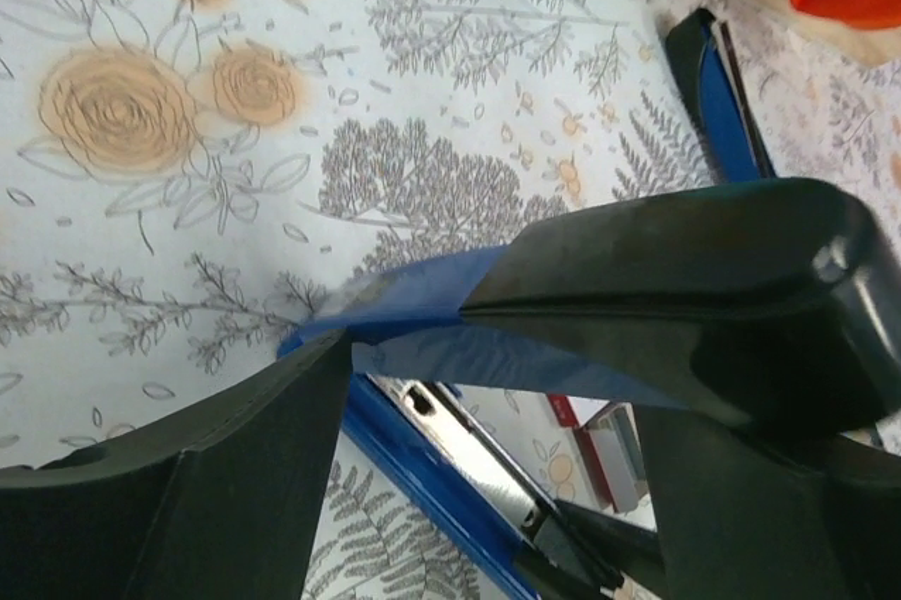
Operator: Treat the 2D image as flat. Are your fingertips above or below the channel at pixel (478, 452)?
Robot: above
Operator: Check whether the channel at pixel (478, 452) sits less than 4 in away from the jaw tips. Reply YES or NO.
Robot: YES
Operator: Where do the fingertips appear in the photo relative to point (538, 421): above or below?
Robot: above
